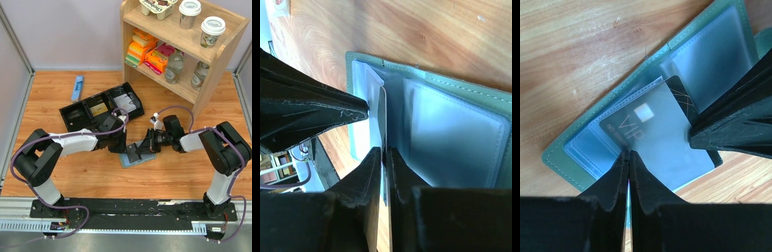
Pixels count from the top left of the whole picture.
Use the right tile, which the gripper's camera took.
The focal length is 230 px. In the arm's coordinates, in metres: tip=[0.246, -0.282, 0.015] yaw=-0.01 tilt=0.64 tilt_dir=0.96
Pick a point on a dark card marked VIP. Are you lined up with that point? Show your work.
Dark card marked VIP: pixel (656, 126)
Going straight down, the gripper lands at: (624, 150)
Gap right in the image: about 0.017 m
Gap up in the image: about 0.019 m
Image right, in the arm's axes = (cos(yaw), sin(yaw)) = (cos(-0.01), sin(-0.01)) = (1.000, -0.010)
Image up, in the arm's axes = (-sin(yaw), cos(yaw)) = (0.010, 1.000)
Move = gap right * image right + gap up * image up = 0.017 * (1.000, -0.010) + 0.019 * (0.010, 1.000) = (0.017, 0.019) m
Target = tip + move = (0.246, -0.282) + (0.017, 0.019) = (0.263, -0.263) m
Length of the move = sqrt(0.017^2 + 0.019^2) = 0.025 m
Lined up (within 0.02 m)? 0.025 >= 0.02, so no
